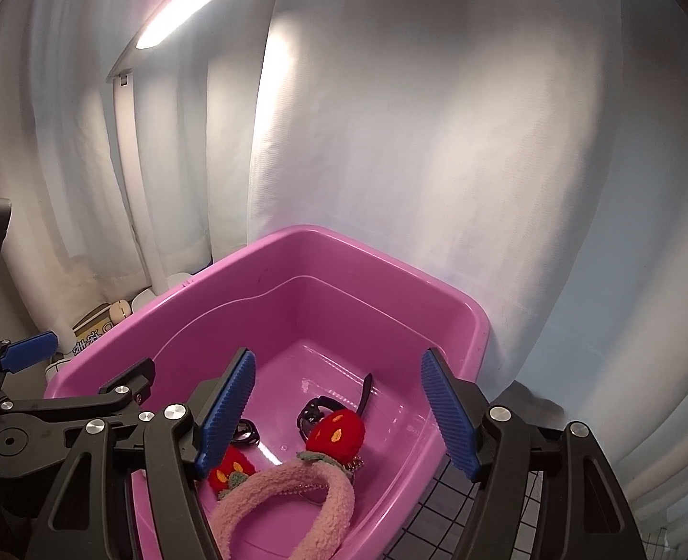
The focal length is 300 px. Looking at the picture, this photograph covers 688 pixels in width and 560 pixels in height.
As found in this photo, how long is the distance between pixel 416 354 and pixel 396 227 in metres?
0.147

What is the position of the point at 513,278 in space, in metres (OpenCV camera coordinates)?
(0.135, -0.002, 0.207)

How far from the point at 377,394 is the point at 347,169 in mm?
286

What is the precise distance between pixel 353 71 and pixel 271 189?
148 millimetres

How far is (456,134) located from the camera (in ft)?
0.754

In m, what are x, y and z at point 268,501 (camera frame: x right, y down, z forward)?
(-0.082, 0.243, 0.249)

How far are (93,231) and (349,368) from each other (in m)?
0.463

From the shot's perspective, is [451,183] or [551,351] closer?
[451,183]

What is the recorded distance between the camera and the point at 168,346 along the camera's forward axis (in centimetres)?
23.8

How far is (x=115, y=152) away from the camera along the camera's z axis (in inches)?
11.45

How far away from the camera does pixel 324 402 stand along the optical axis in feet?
1.056

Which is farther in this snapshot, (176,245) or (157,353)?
(176,245)

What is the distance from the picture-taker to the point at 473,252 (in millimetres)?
247

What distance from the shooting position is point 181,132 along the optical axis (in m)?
0.374

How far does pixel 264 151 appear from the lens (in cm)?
25.6

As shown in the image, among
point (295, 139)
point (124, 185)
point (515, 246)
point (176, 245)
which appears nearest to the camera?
point (515, 246)

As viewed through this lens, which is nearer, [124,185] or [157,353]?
[157,353]

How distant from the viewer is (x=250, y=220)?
0.311 meters

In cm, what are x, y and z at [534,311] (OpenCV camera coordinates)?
(15.4, 2.5, 20.2)

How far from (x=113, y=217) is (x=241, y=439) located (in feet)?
1.213

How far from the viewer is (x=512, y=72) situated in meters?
0.144

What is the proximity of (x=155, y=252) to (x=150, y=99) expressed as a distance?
24.3cm

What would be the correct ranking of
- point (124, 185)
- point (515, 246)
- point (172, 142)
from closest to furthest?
point (515, 246), point (124, 185), point (172, 142)
